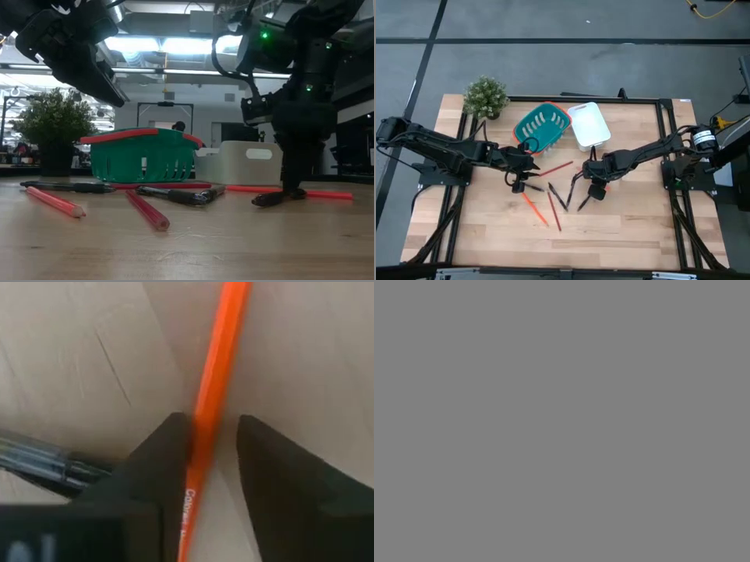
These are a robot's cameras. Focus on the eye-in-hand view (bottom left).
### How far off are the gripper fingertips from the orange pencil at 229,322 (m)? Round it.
0.03m.

